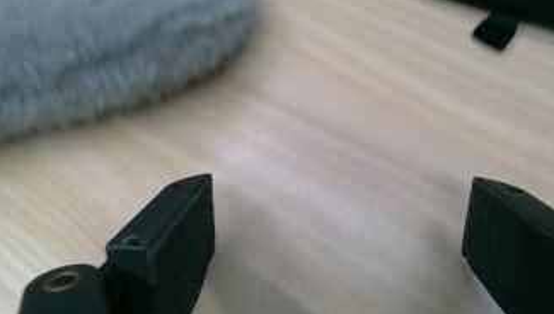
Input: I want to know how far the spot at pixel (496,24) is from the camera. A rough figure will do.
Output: 14 centimetres
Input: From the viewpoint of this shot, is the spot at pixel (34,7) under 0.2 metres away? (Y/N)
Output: Y
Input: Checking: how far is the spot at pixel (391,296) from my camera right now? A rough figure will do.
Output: 10 centimetres
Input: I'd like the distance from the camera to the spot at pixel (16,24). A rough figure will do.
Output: 11 centimetres
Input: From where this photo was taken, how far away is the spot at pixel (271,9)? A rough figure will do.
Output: 16 centimetres
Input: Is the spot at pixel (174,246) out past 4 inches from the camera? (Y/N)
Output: N
